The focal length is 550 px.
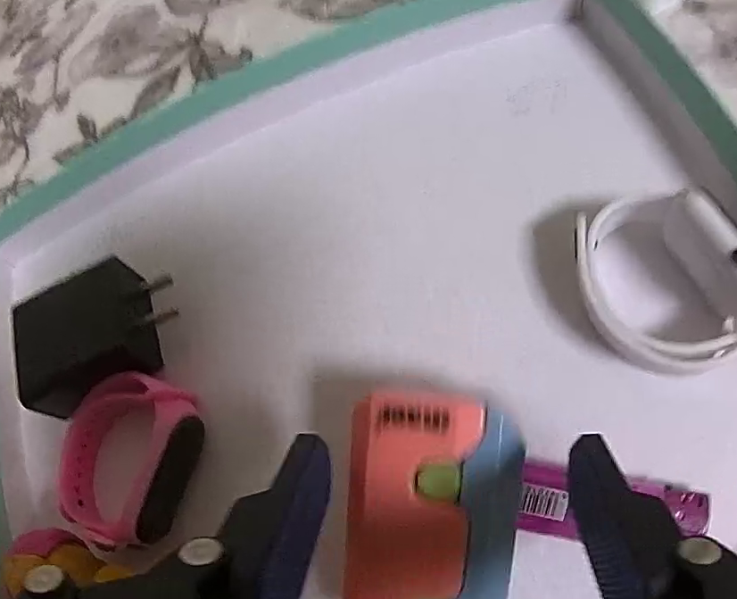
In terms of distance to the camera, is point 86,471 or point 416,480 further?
point 86,471

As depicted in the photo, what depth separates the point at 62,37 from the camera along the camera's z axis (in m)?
0.29

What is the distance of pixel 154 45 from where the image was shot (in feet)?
0.82

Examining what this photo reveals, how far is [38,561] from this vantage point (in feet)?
0.42

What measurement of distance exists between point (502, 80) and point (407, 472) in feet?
0.48

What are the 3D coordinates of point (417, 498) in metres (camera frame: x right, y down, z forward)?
(0.011, 0.047, 0.123)

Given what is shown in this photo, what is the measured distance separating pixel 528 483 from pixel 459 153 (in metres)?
0.11

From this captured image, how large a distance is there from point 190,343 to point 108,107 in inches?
5.58

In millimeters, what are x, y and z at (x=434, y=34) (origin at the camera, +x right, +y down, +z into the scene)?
(23, -102, 193)

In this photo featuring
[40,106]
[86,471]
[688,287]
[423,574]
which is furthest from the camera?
[40,106]

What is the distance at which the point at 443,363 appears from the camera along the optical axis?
0.16 m

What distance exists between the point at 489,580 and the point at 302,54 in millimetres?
181

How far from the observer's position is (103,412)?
0.17 m

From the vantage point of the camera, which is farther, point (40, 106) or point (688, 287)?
point (40, 106)

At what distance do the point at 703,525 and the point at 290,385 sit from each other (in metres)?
0.13

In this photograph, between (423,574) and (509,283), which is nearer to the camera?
(423,574)

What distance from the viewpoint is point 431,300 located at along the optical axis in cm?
17.0

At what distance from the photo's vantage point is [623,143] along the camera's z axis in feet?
0.57

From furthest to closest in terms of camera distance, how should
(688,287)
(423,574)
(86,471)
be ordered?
1. (86,471)
2. (688,287)
3. (423,574)

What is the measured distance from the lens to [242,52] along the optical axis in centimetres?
23.2

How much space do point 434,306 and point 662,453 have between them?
0.272 feet

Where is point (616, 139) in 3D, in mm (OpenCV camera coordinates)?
(87, -58, 174)

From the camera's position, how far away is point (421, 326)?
16.8 centimetres
